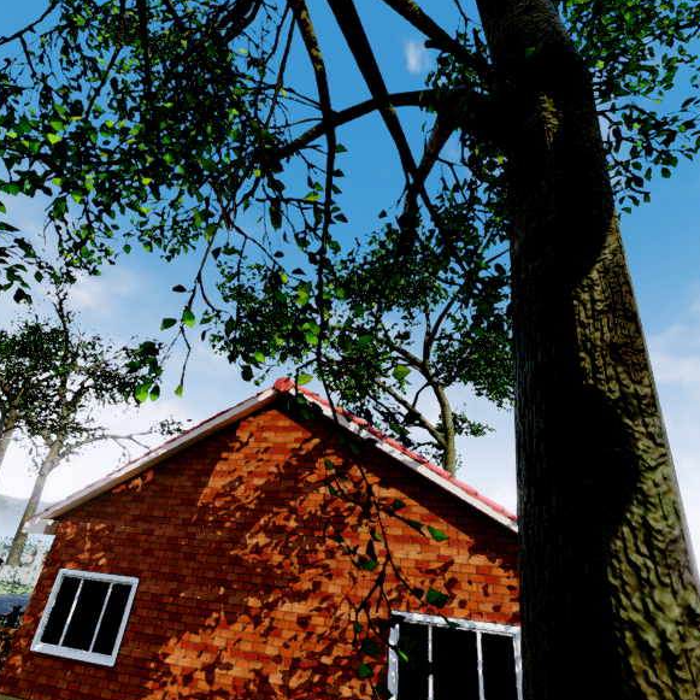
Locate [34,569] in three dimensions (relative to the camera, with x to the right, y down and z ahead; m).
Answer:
(-22.95, 16.01, 27.61)

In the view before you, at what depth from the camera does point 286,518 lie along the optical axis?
7.39 m

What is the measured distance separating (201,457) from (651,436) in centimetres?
836

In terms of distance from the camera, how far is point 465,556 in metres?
6.36

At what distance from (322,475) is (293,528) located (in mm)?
1108

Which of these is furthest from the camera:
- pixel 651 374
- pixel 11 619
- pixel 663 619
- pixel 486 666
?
pixel 11 619

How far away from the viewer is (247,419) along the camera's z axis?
28.5 feet

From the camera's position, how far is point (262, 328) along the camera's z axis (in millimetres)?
3028

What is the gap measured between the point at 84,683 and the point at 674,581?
31.3 feet

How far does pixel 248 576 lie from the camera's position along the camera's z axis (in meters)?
7.04

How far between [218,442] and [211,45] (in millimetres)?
7295

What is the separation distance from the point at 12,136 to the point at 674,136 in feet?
25.9

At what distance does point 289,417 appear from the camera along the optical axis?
8445 mm

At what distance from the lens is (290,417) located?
8445mm

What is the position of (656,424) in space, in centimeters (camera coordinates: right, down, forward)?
(159, 39, 198)

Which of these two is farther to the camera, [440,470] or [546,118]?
[440,470]

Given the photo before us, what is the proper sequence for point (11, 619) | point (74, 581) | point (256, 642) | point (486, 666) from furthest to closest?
point (11, 619) → point (74, 581) → point (256, 642) → point (486, 666)

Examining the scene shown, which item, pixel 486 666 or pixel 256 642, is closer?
pixel 486 666

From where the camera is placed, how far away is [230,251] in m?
2.61

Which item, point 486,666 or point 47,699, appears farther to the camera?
point 47,699

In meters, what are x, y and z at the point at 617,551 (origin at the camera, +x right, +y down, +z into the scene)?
(1.25, 0.94, 1.77)

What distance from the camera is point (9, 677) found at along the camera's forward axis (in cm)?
719

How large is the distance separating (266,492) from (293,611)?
2.15m
